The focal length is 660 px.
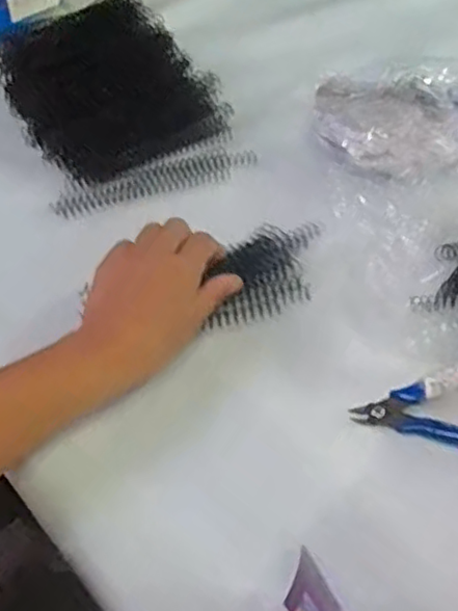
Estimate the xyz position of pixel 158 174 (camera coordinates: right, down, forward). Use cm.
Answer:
(-6.5, -12.0, 59.6)

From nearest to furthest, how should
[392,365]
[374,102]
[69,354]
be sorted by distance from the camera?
[69,354] → [392,365] → [374,102]

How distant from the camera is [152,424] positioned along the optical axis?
0.442 m

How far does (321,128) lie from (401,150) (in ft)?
0.237

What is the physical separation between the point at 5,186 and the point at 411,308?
1.290 ft

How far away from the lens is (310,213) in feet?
1.735

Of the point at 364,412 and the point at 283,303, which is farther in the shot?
the point at 283,303

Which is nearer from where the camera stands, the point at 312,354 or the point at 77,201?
the point at 312,354

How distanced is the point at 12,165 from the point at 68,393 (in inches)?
12.13

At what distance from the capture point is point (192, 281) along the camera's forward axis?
0.456 metres

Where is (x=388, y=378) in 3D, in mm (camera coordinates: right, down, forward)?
(109, 48, 463)

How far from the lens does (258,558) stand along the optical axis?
0.411 meters

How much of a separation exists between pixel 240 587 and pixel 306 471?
0.078 m

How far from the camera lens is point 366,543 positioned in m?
0.409

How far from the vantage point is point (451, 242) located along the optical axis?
522 millimetres

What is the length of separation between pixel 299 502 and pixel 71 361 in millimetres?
165

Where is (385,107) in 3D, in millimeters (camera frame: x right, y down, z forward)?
(135, -170, 555)

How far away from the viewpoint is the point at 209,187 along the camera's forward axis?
58.5 cm

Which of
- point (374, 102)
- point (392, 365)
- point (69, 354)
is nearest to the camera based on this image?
point (69, 354)

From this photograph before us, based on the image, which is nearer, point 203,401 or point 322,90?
point 203,401

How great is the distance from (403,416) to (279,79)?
42.8cm

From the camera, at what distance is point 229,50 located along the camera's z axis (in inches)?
28.89

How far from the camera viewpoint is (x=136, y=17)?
25.31 inches
